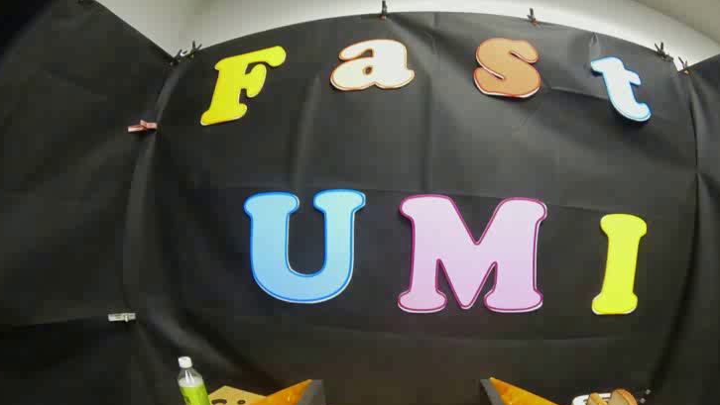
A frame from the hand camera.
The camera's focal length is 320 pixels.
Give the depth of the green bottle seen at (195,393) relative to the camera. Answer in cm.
52.5
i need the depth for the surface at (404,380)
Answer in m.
0.690
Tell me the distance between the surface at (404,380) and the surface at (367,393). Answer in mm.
111
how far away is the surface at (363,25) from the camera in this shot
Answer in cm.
93.2
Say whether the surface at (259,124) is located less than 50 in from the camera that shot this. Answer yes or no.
yes
